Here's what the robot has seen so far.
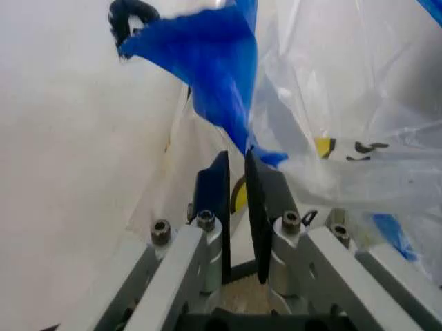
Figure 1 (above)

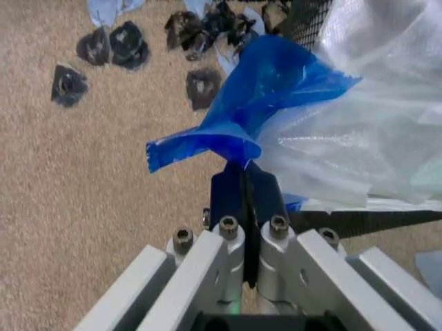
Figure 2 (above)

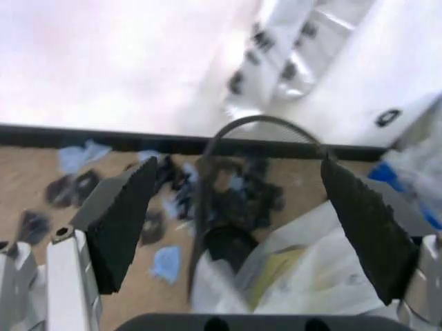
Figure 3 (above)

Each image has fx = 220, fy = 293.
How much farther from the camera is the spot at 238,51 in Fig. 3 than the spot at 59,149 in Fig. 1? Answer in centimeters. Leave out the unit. 12.8
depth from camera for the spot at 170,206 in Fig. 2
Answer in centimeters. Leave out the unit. 32.9
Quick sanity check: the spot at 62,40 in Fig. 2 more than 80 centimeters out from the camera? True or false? false
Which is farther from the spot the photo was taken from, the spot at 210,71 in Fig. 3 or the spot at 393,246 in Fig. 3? spot at 210,71 in Fig. 3
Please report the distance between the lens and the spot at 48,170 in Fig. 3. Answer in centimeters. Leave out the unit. 48.7
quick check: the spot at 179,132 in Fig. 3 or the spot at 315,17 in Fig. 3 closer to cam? spot at 315,17 in Fig. 3
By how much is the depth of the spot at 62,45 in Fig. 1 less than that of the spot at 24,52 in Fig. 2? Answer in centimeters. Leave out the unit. 13.0
